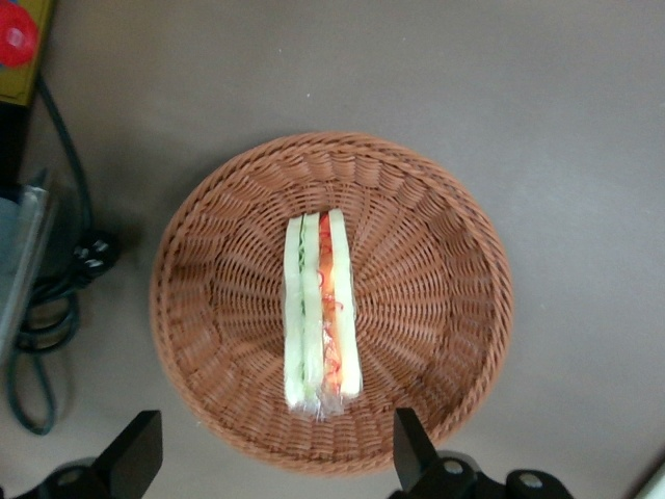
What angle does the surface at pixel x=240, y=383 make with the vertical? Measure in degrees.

38

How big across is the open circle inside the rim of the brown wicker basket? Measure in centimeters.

27

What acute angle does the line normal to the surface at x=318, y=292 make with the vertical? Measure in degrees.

41

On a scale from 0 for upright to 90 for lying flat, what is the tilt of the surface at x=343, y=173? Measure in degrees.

28

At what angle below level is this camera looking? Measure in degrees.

79

